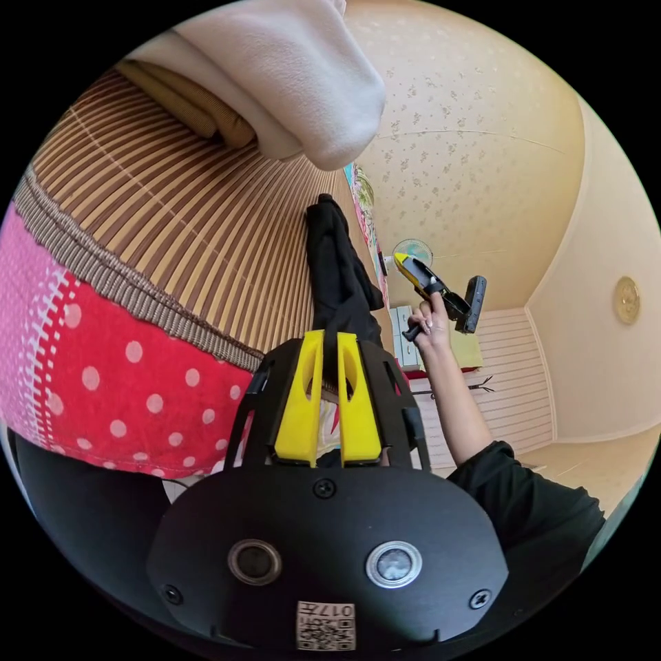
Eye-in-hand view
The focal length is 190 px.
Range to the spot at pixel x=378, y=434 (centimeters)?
6.7 cm.
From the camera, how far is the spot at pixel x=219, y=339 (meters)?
0.100 m.
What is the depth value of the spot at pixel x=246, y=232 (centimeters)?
13.2 cm.
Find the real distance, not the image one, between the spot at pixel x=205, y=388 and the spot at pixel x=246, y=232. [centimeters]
11.9 cm.
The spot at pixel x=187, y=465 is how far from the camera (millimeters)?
84 mm.
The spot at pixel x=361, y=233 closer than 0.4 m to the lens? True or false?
False.
